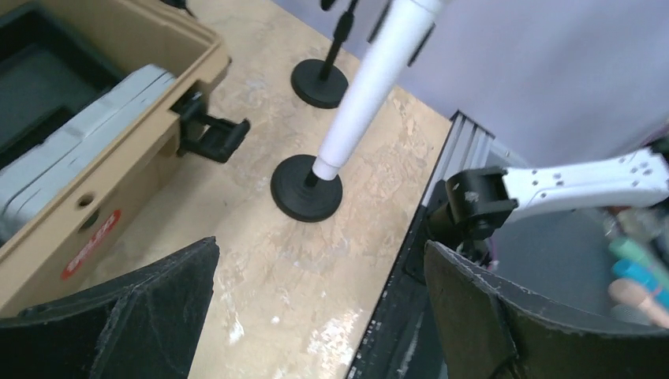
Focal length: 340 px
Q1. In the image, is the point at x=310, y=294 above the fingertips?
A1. No

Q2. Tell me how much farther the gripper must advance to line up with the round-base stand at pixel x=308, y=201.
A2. ~234 millimetres

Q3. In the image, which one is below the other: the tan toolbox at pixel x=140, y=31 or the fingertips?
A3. The fingertips

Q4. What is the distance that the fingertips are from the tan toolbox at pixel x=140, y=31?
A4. ~371 millimetres

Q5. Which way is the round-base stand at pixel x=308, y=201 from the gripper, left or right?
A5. Left

